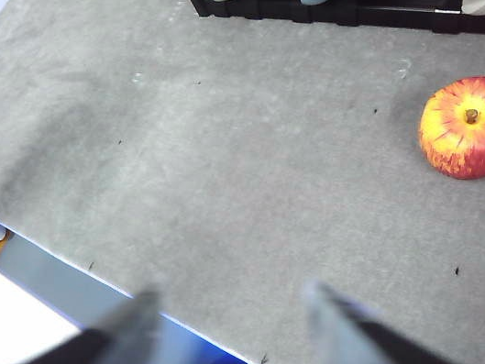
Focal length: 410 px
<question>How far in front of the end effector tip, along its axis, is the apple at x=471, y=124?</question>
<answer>Around 178 millimeters.</answer>
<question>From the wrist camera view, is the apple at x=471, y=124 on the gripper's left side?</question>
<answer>No.</answer>
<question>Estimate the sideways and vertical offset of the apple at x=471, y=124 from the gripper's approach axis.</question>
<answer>Right: 165 millimeters, up: 23 millimeters.</answer>
